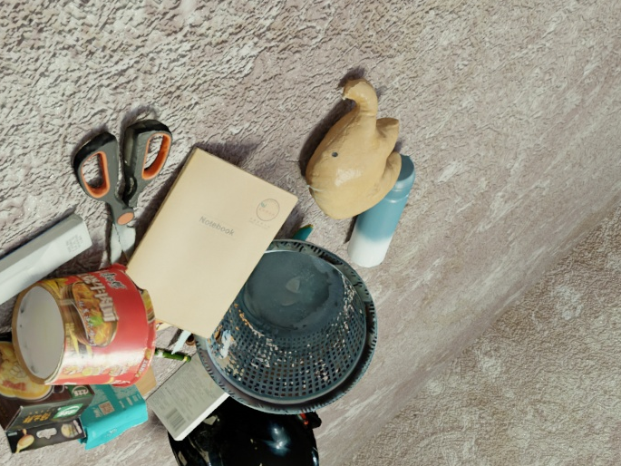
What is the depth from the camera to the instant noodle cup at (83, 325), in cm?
89.8
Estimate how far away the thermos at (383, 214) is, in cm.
128.5
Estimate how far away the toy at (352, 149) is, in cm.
106.5
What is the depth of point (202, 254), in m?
0.95
